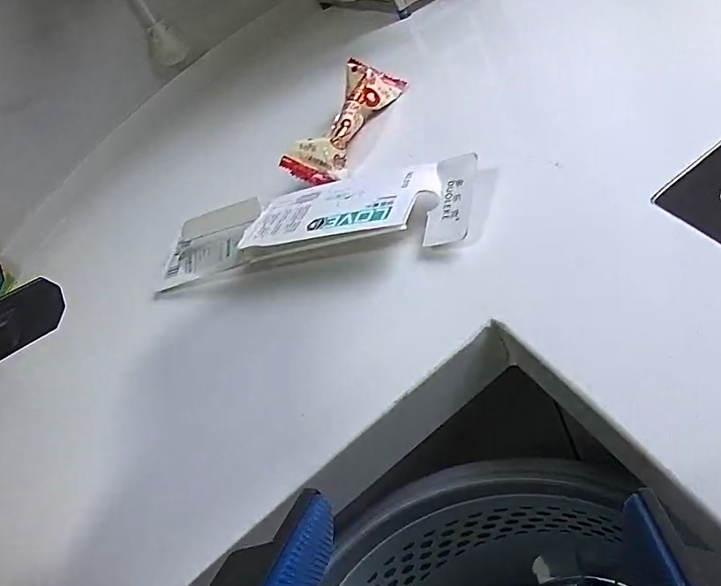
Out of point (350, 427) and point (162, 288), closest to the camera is point (350, 427).
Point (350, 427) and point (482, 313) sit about 7.5 centimetres from each other.
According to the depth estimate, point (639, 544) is 8.6 centimetres from the camera.
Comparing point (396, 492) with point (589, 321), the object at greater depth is point (396, 492).
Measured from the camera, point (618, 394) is 17.8 centimetres away.
